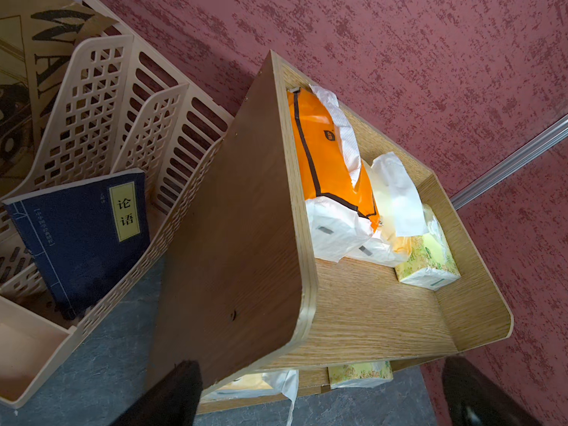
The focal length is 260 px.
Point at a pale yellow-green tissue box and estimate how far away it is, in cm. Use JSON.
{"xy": [364, 374], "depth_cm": 35.2}
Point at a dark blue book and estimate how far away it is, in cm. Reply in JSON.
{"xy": [80, 224], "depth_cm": 31.9}
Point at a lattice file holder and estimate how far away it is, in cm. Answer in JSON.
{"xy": [108, 92], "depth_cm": 35.7}
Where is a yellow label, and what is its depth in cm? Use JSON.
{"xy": [121, 192], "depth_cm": 34.4}
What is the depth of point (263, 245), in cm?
17.1
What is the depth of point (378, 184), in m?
0.312
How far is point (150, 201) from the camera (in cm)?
50.1
